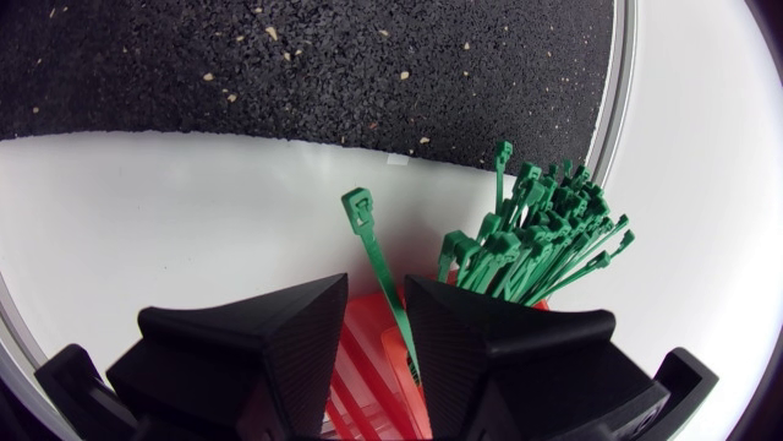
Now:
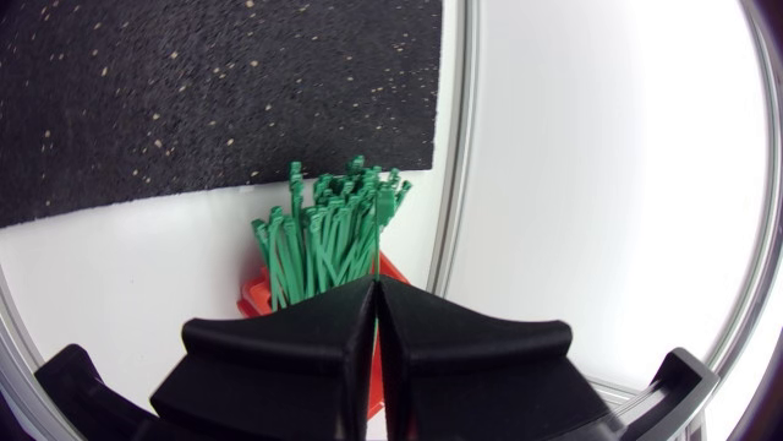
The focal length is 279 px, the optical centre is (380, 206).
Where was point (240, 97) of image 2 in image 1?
[433, 12]
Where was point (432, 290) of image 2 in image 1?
hidden
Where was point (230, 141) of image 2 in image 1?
[404, 74]
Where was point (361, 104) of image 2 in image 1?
[551, 91]
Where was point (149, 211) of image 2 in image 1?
[220, 157]
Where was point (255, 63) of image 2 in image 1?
out of view
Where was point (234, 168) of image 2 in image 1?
[398, 121]
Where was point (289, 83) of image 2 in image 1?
[494, 26]
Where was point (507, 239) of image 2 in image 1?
[613, 287]
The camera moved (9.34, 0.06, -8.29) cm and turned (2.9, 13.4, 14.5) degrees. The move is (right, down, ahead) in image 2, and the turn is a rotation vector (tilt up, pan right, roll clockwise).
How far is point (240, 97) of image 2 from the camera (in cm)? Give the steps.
Same point in image 1: (433, 12)
Lens distortion: too large to triangulate
Depth by eye ≈ 20.2 cm
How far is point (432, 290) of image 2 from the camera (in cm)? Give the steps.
Same point in image 1: hidden, so can't triangulate
Depth by eye ≈ 60.5 cm
